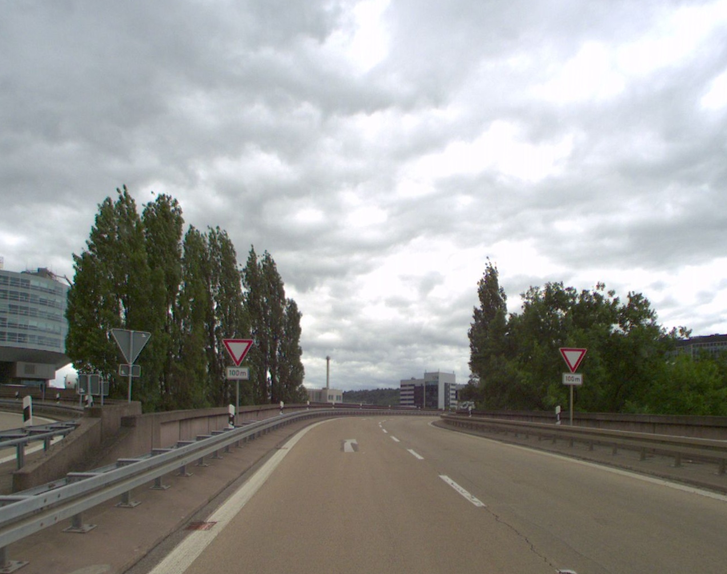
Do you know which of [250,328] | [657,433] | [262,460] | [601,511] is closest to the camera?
[601,511]

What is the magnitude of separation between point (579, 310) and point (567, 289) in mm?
1743

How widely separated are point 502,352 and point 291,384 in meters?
31.9

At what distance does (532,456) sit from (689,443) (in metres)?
4.24

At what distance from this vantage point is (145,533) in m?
5.59

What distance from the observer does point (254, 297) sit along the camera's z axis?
59982mm

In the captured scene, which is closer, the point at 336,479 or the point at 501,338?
the point at 336,479

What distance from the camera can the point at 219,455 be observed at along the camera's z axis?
1227cm

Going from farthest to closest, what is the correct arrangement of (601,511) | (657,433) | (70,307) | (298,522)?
(70,307)
(657,433)
(601,511)
(298,522)

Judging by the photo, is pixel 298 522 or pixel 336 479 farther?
pixel 336 479

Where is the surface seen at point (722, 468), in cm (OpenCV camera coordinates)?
(652, 322, 958)

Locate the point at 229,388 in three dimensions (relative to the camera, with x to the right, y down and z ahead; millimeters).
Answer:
(-12074, 9075, 49379)

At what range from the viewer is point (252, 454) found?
1307cm

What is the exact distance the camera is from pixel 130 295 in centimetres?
3504

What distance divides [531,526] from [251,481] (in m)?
5.28

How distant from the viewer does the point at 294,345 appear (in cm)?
5976

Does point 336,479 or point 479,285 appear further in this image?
point 479,285

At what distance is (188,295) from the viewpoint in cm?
4455

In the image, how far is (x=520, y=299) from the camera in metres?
32.4

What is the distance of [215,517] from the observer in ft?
21.8

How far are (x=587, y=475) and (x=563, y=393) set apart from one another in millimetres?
15139

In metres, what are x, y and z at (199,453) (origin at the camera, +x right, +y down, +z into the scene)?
(-2.84, 2.81, 9.23)

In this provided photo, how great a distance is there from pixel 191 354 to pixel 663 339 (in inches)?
1295
